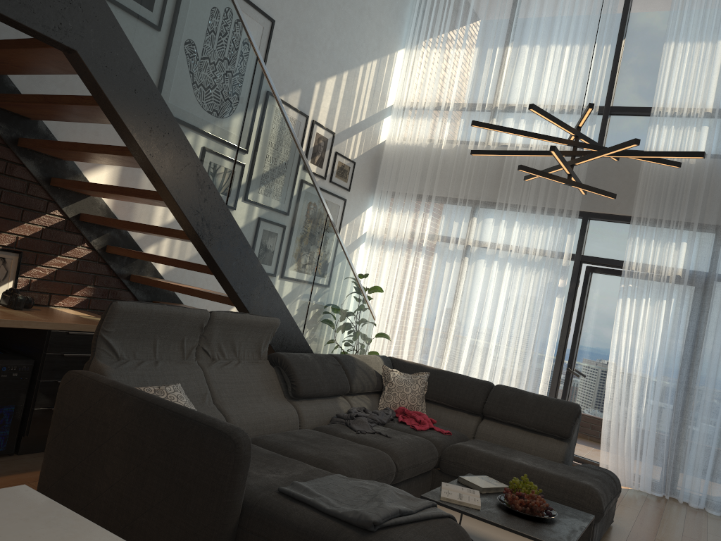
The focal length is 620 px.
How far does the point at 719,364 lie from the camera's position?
5.41 m

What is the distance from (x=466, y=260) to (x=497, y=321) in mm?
733

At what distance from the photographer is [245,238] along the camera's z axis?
375 centimetres

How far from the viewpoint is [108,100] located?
282 centimetres

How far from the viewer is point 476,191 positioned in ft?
22.0

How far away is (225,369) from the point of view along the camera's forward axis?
352 cm

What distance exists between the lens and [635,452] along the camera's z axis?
18.0 ft

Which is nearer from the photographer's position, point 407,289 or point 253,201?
point 253,201

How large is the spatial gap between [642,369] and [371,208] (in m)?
3.41

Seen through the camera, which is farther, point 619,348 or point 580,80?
point 580,80

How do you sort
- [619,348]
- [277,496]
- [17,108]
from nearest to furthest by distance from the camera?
[277,496] → [17,108] → [619,348]

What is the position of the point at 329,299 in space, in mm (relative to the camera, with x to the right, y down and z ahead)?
(-238, 217, 4743)

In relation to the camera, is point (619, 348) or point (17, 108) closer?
point (17, 108)

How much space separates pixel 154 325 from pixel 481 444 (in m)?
2.30

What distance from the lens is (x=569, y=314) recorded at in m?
6.25

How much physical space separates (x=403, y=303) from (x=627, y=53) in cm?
346

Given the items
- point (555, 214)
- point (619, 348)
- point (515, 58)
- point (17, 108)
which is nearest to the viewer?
point (17, 108)

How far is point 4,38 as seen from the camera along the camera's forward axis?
354 centimetres

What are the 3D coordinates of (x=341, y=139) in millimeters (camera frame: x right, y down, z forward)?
(-198, -1387, 6631)

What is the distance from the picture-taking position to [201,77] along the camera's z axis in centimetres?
332

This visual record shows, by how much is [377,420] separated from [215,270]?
147 centimetres

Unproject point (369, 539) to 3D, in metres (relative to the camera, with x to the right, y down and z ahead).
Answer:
(0.03, 0.93, 2.15)

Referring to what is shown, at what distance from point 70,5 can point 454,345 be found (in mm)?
4878
